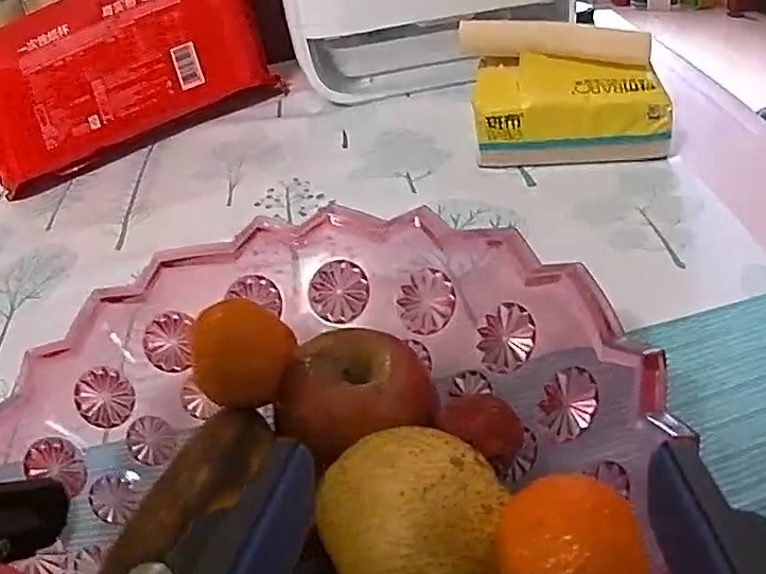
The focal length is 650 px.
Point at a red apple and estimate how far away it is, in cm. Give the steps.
Position in the image: (350, 384)
Endpoints: (275, 419), (420, 362)
Size in pixels = √((420 - 275)² + (419 - 362)²) = 156 px
True size ≈ 5.8 cm
Depth = focal length × true size / size in pixels = 650 × 5.8 / 156 = 24.2 cm
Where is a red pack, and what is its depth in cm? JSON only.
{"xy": [144, 49], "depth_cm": 51.2}
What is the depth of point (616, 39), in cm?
42.2
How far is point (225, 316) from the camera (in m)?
0.220
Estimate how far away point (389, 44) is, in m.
0.532
